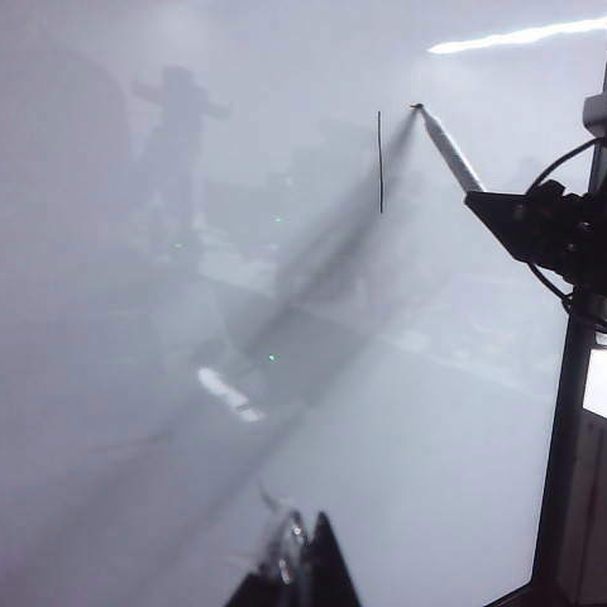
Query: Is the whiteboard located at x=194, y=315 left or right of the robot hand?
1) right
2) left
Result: 2
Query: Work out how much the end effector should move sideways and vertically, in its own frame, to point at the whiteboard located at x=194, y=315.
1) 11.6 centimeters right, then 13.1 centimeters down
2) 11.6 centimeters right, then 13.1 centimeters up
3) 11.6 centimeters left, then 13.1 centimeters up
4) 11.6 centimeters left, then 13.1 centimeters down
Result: 4
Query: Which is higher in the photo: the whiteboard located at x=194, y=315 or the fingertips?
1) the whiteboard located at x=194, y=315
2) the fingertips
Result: 1
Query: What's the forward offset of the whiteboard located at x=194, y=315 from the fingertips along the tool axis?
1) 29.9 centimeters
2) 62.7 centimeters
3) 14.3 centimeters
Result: 1
